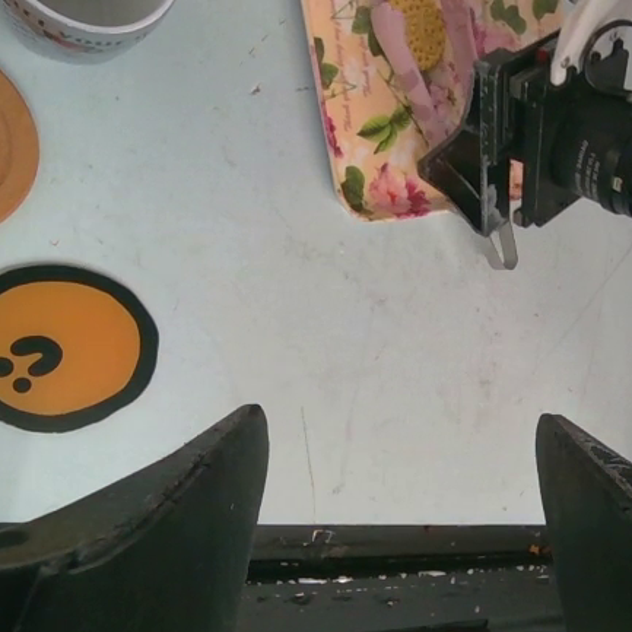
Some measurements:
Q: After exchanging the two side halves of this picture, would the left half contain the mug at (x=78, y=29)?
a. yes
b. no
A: b.
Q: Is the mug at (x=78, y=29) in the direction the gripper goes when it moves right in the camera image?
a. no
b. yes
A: a.
